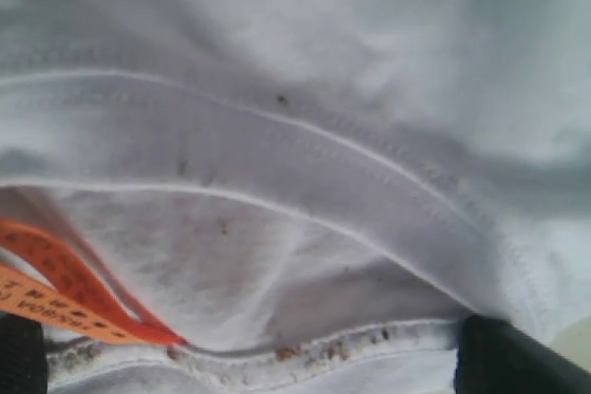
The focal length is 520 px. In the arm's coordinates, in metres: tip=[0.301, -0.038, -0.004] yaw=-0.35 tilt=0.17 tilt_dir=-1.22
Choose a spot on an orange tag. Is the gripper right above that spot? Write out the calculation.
Orange tag: pixel (32, 274)
Spot straight below the gripper: (249, 344)
Offset right in the image ≈ -0.042 m
Offset up in the image ≈ 0.027 m
Image right, in the arm's axes = (cos(yaw), sin(yaw)) = (cos(-0.35), sin(-0.35)) = (0.939, -0.343)
Image up, in the arm's axes = (-sin(yaw), cos(yaw)) = (0.343, 0.939)
Move = offset right · image right + offset up · image up = -0.042 · (0.939, -0.343) + 0.027 · (0.343, 0.939) = (-0.030, 0.040) m
Target = tip + move = (0.301, -0.038) + (-0.030, 0.040) = (0.271, 0.002) m
Distance to move = √((-0.030)² + 0.040²) = 0.050 m
Lined up (within 0.02 m)? 0.050 ≥ 0.02, so no
